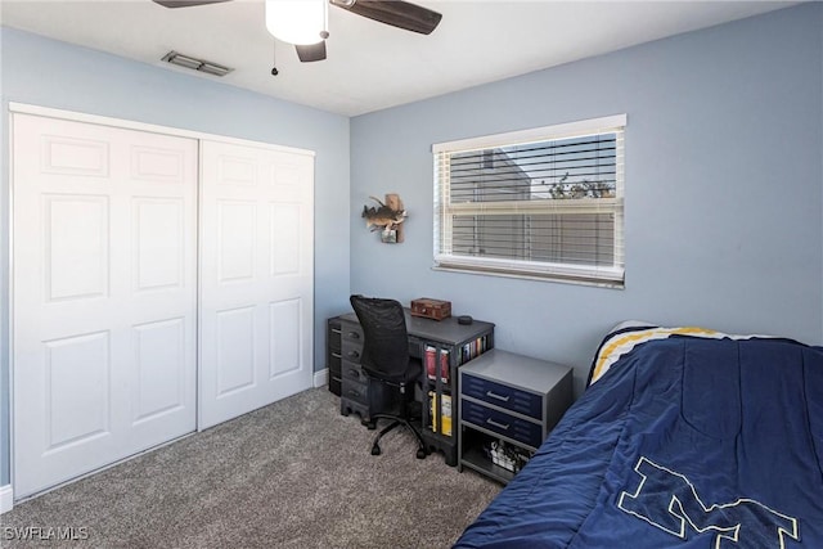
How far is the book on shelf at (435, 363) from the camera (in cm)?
269.5
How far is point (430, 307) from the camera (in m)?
3.176
